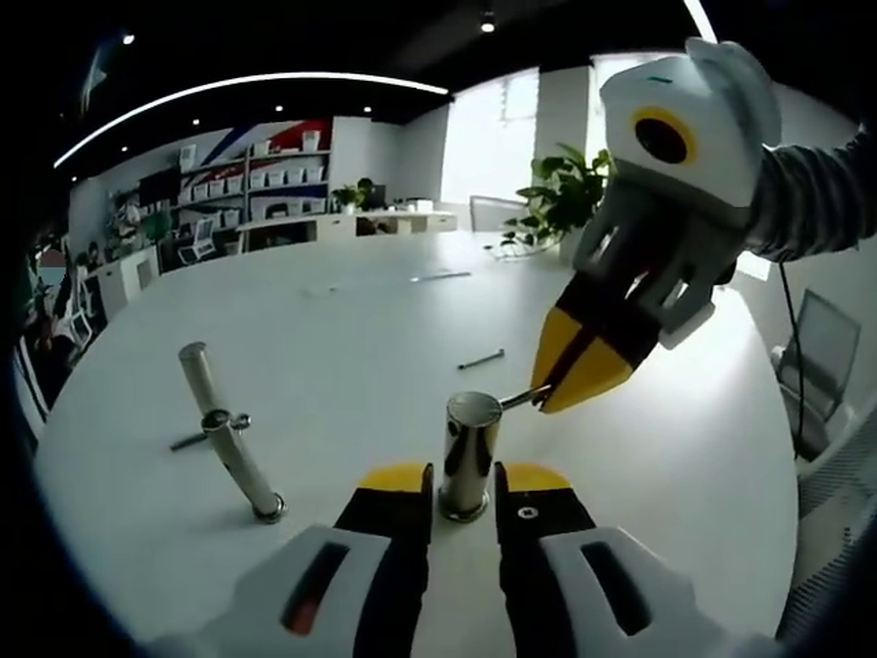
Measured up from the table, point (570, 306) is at 3.5 in.
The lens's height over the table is 5.2 in.
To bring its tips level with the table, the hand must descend 1.1 in.
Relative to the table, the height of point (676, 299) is 4.3 in.
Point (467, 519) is 0.0 in above the table.
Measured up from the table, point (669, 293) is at 4.3 in.
